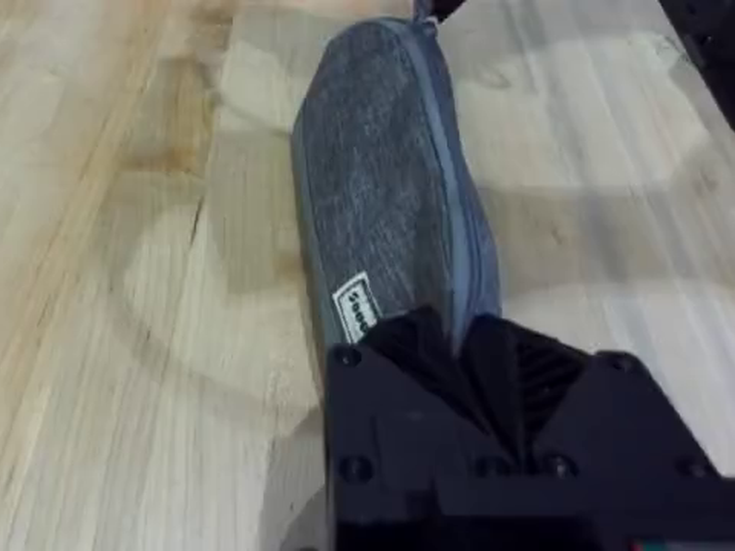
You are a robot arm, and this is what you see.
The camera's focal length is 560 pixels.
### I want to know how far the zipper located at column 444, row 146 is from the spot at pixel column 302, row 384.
4.8 in

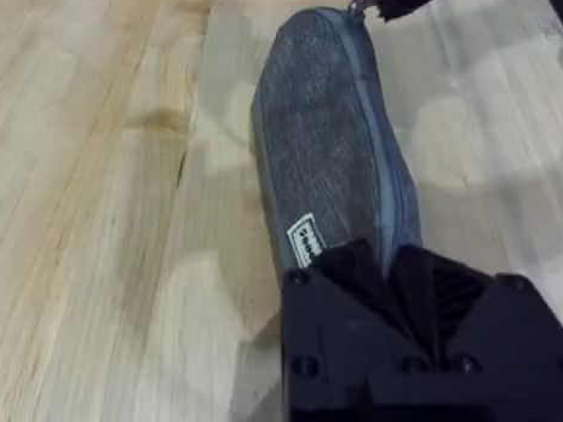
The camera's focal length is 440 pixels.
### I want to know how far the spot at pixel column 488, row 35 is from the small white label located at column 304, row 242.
14.2 in

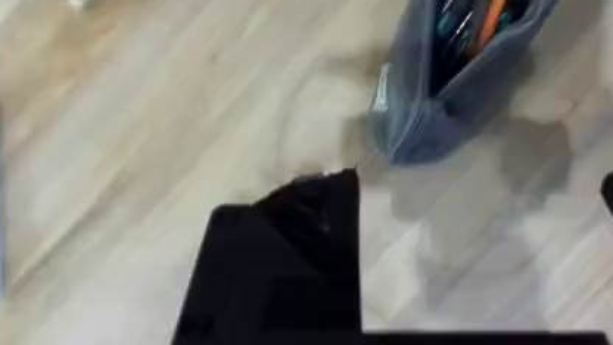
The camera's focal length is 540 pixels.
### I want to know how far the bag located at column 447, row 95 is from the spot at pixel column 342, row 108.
4.9 in

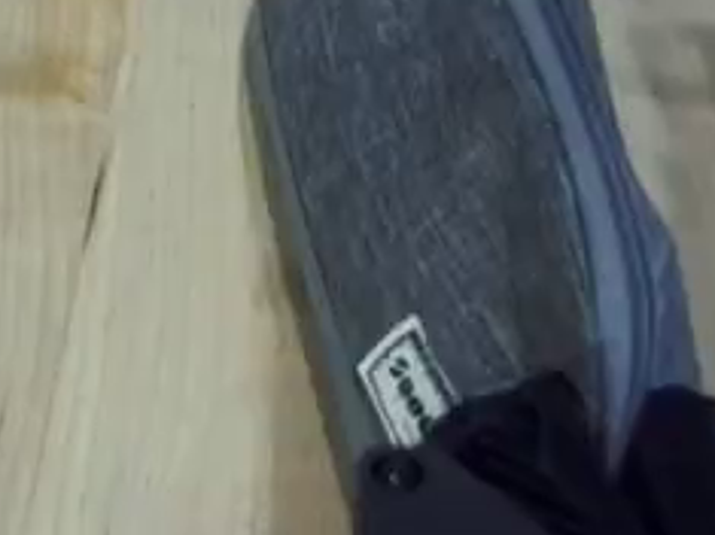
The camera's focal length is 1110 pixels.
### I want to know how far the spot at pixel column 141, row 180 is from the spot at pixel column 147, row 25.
2.4 in

